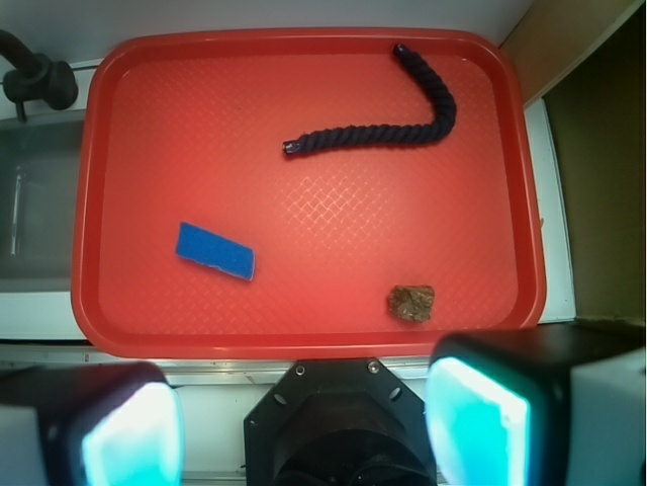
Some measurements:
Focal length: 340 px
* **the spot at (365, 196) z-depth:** 288 mm
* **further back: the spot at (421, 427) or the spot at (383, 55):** the spot at (383, 55)
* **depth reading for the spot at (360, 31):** 295 mm
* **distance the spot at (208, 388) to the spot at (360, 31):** 341 mm
